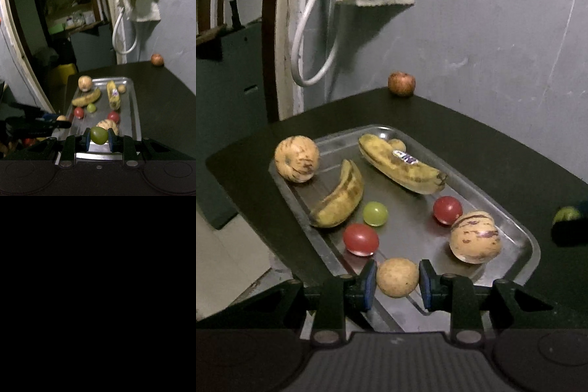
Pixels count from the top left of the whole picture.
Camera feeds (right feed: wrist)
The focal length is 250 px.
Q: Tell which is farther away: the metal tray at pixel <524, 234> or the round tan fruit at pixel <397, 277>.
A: The metal tray
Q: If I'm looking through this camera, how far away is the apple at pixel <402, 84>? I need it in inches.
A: 19.8 in
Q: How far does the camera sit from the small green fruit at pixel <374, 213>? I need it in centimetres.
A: 23.6 cm
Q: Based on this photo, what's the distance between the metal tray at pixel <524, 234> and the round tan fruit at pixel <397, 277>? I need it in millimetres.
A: 188 mm
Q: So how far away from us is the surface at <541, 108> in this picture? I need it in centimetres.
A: 40.7 cm
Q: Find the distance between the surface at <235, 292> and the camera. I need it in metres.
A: 0.806 m
